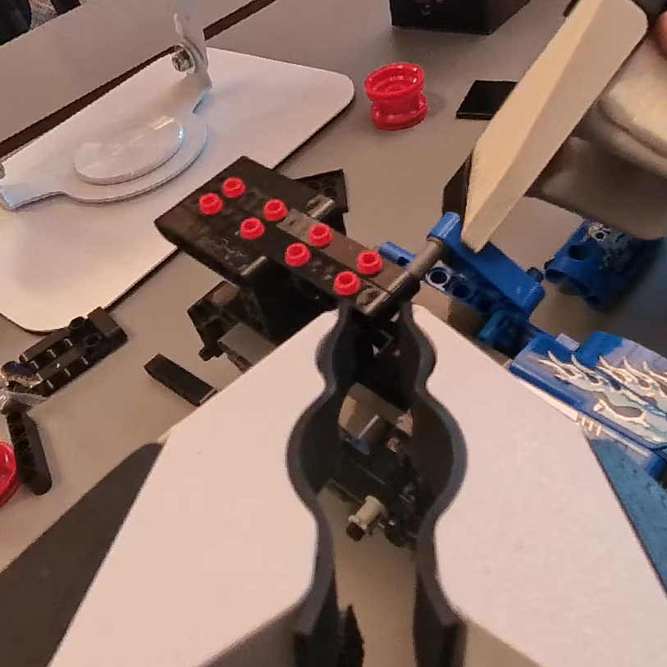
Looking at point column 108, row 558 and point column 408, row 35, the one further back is point column 408, row 35.
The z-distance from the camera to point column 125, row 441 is 24.9 cm.
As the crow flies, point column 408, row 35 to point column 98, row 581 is 41.4 cm.
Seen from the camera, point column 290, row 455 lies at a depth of 9.2 cm.
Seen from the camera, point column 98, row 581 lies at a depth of 7.4 cm.
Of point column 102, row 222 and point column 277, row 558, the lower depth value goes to point column 277, row 558.
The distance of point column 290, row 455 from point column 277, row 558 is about 1.9 cm.
